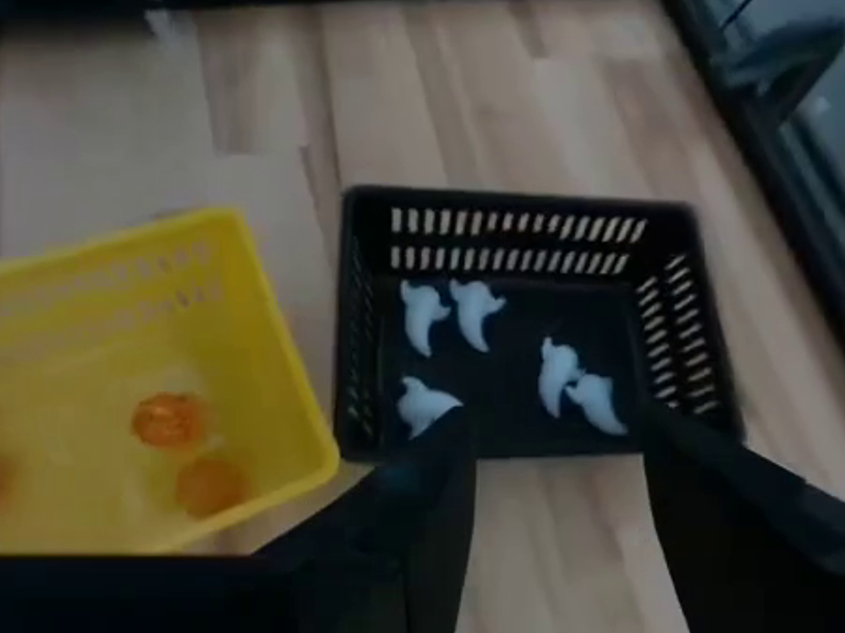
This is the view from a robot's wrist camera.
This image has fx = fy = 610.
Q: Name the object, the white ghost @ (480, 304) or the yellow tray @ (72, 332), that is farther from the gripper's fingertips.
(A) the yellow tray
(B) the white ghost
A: (A) the yellow tray
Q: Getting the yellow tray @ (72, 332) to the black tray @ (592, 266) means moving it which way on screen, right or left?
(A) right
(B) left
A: (A) right
